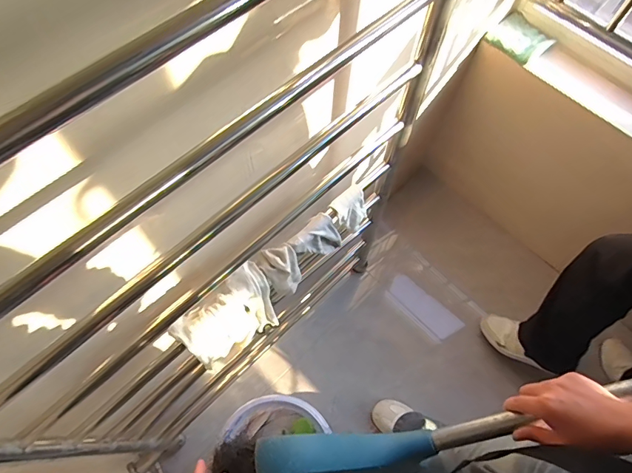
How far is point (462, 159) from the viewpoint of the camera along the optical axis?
56.20 inches

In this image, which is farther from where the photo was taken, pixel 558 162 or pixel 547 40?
pixel 558 162

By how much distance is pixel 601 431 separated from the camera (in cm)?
41.3

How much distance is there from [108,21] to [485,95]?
0.98 metres

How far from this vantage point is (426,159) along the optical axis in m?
1.54

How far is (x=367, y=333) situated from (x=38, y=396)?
2.956 ft

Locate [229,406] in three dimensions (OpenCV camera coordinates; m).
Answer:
(-0.251, 0.495, 1.232)

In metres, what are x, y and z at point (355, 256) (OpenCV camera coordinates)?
(0.120, 0.062, 1.282)

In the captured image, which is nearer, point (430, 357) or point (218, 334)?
point (218, 334)

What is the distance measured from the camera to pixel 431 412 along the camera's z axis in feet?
3.93

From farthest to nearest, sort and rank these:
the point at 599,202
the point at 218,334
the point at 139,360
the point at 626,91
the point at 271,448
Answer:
the point at 599,202 > the point at 626,91 > the point at 139,360 > the point at 218,334 > the point at 271,448

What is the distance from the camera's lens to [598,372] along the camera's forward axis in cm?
133.5

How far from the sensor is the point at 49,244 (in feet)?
1.54

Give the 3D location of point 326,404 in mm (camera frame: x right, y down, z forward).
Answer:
(32, 498, 1249)

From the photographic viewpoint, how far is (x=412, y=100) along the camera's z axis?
692 millimetres

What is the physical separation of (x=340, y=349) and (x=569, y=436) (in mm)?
899

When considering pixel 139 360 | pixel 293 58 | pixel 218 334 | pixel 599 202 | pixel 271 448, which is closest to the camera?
pixel 271 448

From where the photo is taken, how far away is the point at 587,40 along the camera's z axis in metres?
0.99

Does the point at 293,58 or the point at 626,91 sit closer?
the point at 293,58

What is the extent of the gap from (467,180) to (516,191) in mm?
171

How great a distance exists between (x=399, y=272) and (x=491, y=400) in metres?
1.12

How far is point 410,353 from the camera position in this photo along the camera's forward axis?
4.492 feet

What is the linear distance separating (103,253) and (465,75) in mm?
1048
